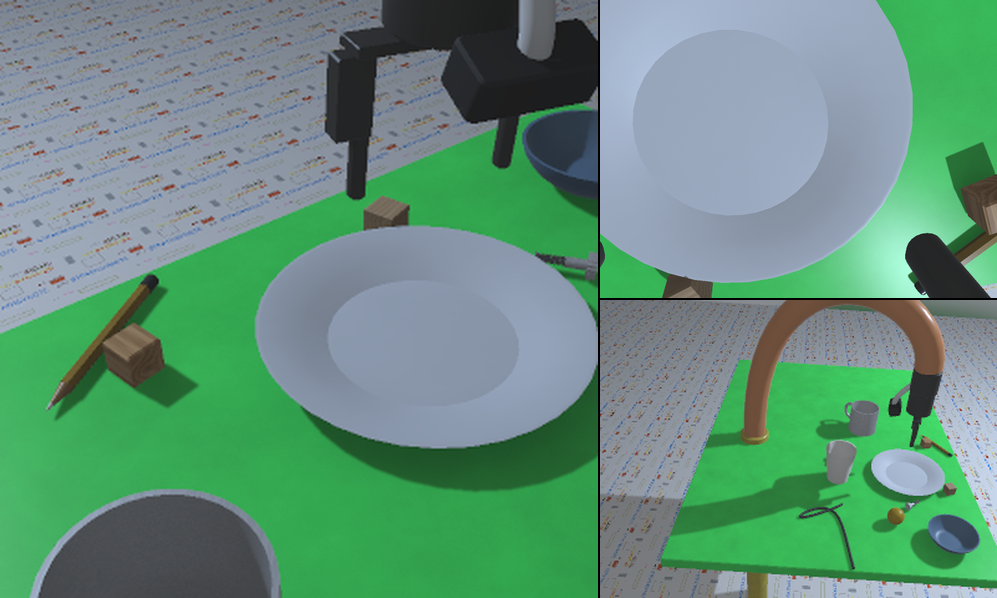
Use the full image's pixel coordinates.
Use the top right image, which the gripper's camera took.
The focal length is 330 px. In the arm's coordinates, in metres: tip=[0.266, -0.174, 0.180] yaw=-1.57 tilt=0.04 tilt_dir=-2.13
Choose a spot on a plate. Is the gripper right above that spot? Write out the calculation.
Plate: at (726, 128)
Spot straight below the gripper: (747, 115)
Error right in the image ≈ -0.013 m
Error up in the image ≈ -0.008 m
Image right, in the arm's axes = (cos(yaw), sin(yaw)) = (cos(-1.57), sin(-1.57)) = (0.001, -1.000)
Image up, in the arm's axes = (-sin(yaw), cos(yaw)) = (1.000, 0.001)
Move = error right * image right + error up * image up = -0.013 * (0.001, -1.000) + (-0.008) * (1.000, 0.001) = (-0.008, 0.013) m
New position = tip + move = (0.266, -0.174) + (-0.008, 0.013) = (0.258, -0.161) m
Length of the move = sqrt((-0.008)^2 + 0.013^2) = 0.015 m
Lined up (within 0.02 m)? 0.015 < 0.02, so yes
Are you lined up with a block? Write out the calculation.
Block: at (687, 288)
Spot straight below the gripper: (747, 115)
Error right in the image ≈ -0.042 m
Error up in the image ≈ -0.115 m
Image right, in the arm's axes = (cos(yaw), sin(yaw)) = (cos(-1.57), sin(-1.57)) = (0.001, -1.000)
Image up, in the arm's axes = (-sin(yaw), cos(yaw)) = (1.000, 0.001)
Move = error right * image right + error up * image up = -0.042 * (0.001, -1.000) + (-0.115) * (1.000, 0.001) = (-0.115, 0.042) m
New position = tip + move = (0.266, -0.174) + (-0.115, 0.042) = (0.151, -0.132) m
Length of the move = sqrt((-0.115)^2 + 0.042^2) = 0.122 m
Lined up (within 0.02 m)? 0.122 >= 0.02, so no
